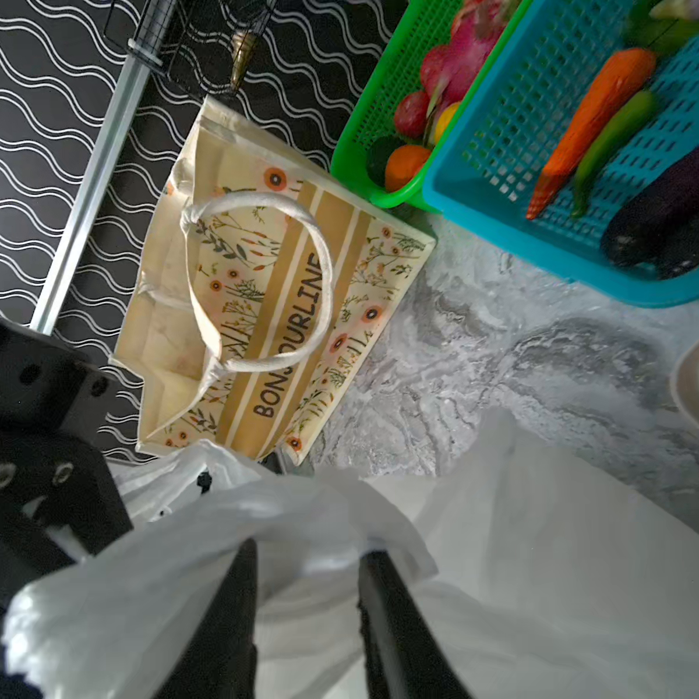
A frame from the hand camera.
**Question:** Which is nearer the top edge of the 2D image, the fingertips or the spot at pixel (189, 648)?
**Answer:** The fingertips.

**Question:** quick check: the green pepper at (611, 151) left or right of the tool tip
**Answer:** Right.

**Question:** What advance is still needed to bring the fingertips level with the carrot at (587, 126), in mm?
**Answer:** 331 mm.

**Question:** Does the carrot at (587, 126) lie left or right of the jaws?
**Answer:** Right.

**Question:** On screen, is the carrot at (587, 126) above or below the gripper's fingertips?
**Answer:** Above.

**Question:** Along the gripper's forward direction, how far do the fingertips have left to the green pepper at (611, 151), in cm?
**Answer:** 31.0 cm.

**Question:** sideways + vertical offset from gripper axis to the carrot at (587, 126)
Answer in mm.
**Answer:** Right 255 mm, up 90 mm.

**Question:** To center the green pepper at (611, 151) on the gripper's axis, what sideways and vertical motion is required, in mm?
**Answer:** Right 270 mm, up 72 mm.

